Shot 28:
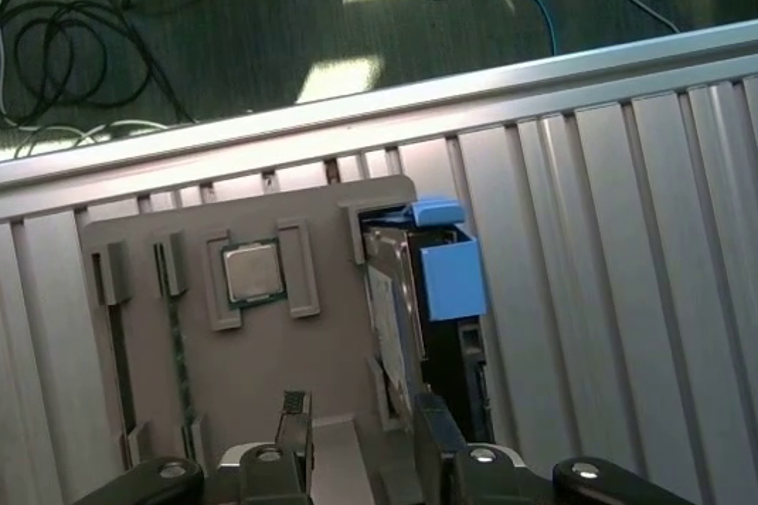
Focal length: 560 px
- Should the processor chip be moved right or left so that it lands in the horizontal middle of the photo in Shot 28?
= right
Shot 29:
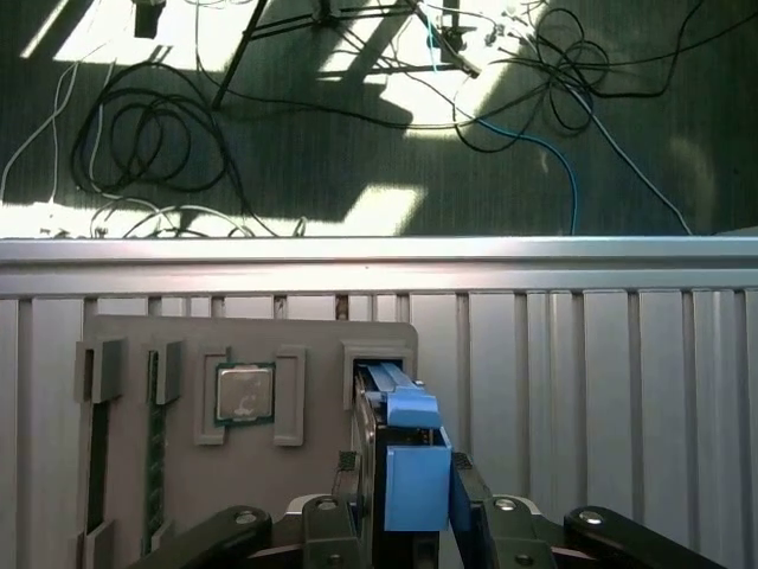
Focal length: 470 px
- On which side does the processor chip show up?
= left
